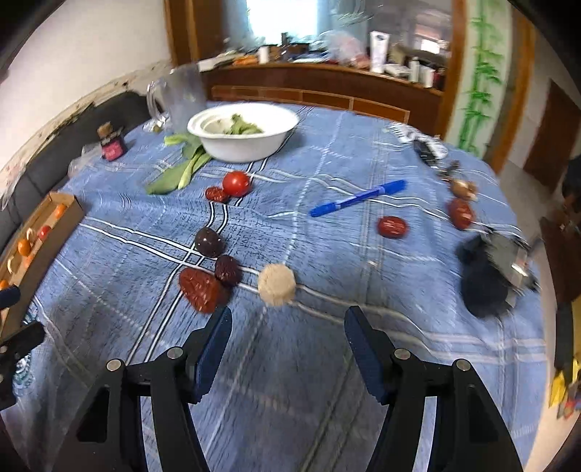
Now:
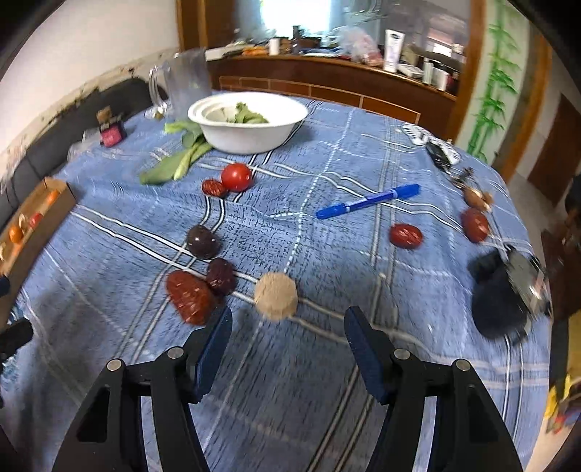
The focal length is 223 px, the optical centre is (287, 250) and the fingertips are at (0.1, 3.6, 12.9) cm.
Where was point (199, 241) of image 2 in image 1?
[206, 241]
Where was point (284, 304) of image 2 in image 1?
[284, 291]
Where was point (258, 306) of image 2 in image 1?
[261, 295]
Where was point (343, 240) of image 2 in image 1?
[335, 233]
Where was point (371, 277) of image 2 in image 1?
[361, 265]
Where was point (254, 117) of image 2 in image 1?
[248, 127]
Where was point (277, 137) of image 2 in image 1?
[271, 145]
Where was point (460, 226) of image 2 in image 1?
[446, 215]
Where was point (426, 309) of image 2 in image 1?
[415, 291]
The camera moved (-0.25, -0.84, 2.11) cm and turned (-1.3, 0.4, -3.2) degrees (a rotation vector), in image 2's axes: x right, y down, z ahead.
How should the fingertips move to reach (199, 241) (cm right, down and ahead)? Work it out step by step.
Match in image 1: (206, 241)
Lens distortion: small
Without the rotation = (206, 241) rotated by (1.3, -0.4, 3.2) degrees = (205, 231)
Disparity in y = 231 - 241 = -10 px
Pixels from centre = 231 - 250 = -19 px
Depth = (focal length * move down - pixels from centre * move ahead) / disparity = (223 * (-0.84) - (-19) * 2.11) / (-10) = (-187.32 - (-40.09)) / (-10) = -147.23 / (-10) = 14.7 cm
Right of the camera: about -6.1 cm
Down from the camera: about -0.6 cm
From the fingertips = (right, down, depth) - fingertips = (-6.1, -0.6, 14.7) - (0.1, 3.6, 12.9) = (-6.2, -4.2, 1.8) cm
If I closed now, would that point be between the fingertips? no
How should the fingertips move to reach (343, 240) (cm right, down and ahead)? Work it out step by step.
Match in image 1: (335, 233)
Lens distortion: small
Without the rotation = (335, 233) rotated by (1.3, -0.4, 3.2) degrees = (334, 231)
Disparity in x = 334 - 343 = -9 px, too small to triangulate
Depth: about 16.8 cm
Right of the camera = (x - centre x) * depth / focal length = (343 - 287) * 16.8 / 223 = 4.2 cm
Down from the camera = (y - centre y) * depth / focal length = (240 - 250) * 16.8 / 223 = -0.8 cm
From the fingertips = (right, down, depth) - fingertips = (4.2, -0.8, 16.8) - (0.1, 3.6, 12.9) = (4.1, -4.4, 3.9) cm
If I closed now, would that point be between the fingertips? no
